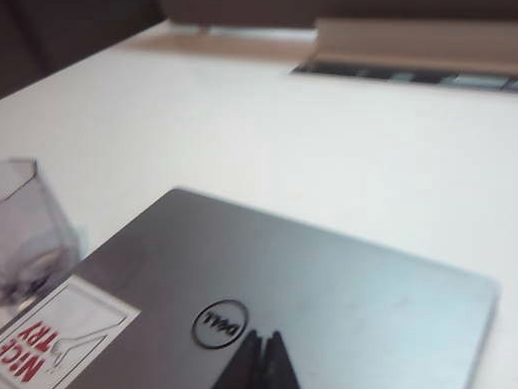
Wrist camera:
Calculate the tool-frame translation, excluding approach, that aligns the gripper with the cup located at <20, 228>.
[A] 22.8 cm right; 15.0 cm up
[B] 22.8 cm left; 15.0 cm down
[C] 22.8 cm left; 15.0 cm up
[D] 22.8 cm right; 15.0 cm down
[B]
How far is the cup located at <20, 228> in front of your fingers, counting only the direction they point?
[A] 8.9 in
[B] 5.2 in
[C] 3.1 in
[A]
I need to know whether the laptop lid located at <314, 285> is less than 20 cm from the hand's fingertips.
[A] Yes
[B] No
[B]
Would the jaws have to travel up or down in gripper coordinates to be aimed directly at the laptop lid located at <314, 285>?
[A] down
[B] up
[A]
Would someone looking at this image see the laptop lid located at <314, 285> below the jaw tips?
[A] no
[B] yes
[A]
